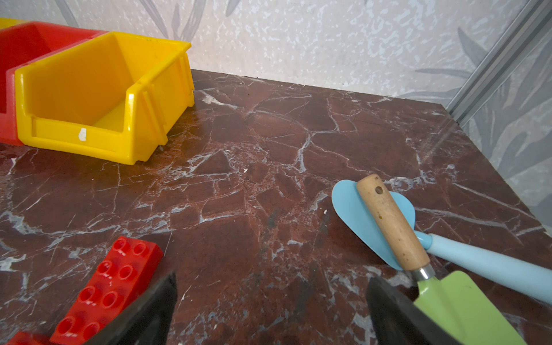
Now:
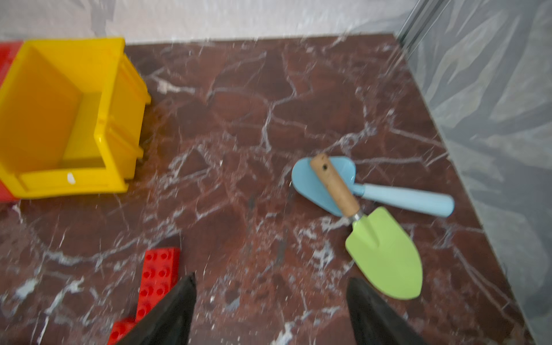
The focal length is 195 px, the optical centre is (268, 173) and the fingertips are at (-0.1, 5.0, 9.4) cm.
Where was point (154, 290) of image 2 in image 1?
[102, 294]
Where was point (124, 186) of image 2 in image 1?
[132, 158]
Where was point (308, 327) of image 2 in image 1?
out of view
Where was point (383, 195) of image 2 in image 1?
[462, 255]
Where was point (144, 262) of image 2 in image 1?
[110, 251]
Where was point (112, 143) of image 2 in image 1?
[141, 109]
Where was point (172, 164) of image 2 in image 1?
[192, 159]
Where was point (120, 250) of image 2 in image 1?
[90, 234]
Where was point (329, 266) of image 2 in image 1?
out of view
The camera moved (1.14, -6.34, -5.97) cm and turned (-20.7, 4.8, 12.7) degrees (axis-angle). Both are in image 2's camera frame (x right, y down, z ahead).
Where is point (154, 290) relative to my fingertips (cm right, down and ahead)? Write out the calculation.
In image 1: (102, 294)
Lens distortion: small, but non-square pixels can throw off triangulation
Depth by eye ≈ 20.6 cm
Right of the camera ≈ -12.1 cm
Down from the camera ≈ 11.5 cm
Offset = (right, down, depth) - fingertips = (-12.1, 11.5, 20.6) - (-0.1, 5.0, 9.4) = (-12.0, 6.5, 11.2) cm
Between the fingers? no
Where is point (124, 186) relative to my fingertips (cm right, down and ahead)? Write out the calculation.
In image 1: (132, 158)
Lens distortion: small
Without the rotation = (132, 158) rotated by (20.7, -4.8, -12.7) degrees = (87, 117)
Parallax in y = 117 - 186 = -69 px
Pixels from centre = 117 - 173 = -56 px
Depth = (focal length * move down - pixels from centre * move ahead) / parallax = (195 * (-6.34) - (-56) * (-5.97)) / (-69) = (-1236.3 - 334.32) / (-69) = -1570.62 / (-69) = 22.8 cm
Right of the camera = (x - centre x) * depth / focal length = (124 - 268) * 22.8 / 195 = -16.8 cm
Down from the camera = (y - centre y) * depth / focal length = (186 - 173) * 22.8 / 195 = 1.5 cm
Offset = (right, down, depth) - fingertips = (-16.8, 1.5, 22.8) - (-0.1, 5.0, 9.4) = (-16.7, -3.5, 13.4) cm
Between the fingers? no
